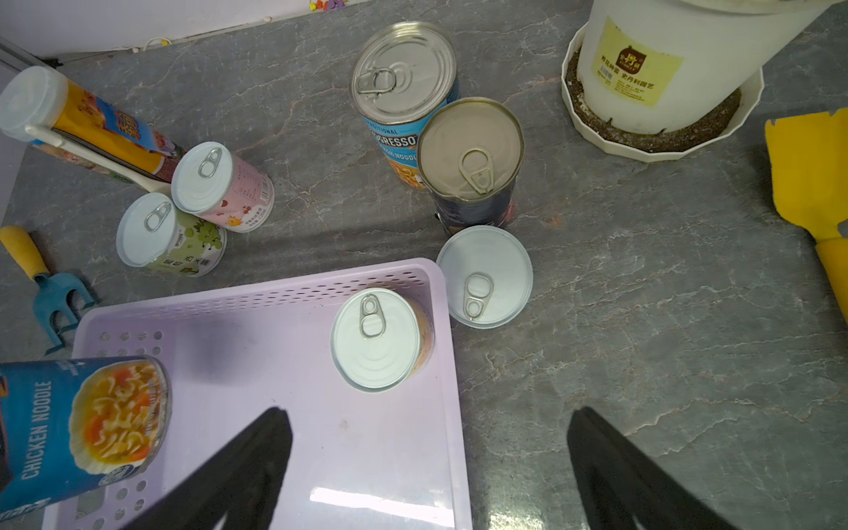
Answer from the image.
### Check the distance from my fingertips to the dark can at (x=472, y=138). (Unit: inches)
The dark can at (x=472, y=138) is located 6.8 in from the end effector's fingertips.

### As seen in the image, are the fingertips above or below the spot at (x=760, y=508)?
The fingertips appear above the spot at (x=760, y=508) in the image.

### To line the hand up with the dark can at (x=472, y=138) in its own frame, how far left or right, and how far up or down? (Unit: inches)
Aligning the claw with the dark can at (x=472, y=138) in the tool frame takes 1.2 in right and 2.6 in up.

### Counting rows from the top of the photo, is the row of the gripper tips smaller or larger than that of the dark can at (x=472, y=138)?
The row number is larger for the gripper tips.

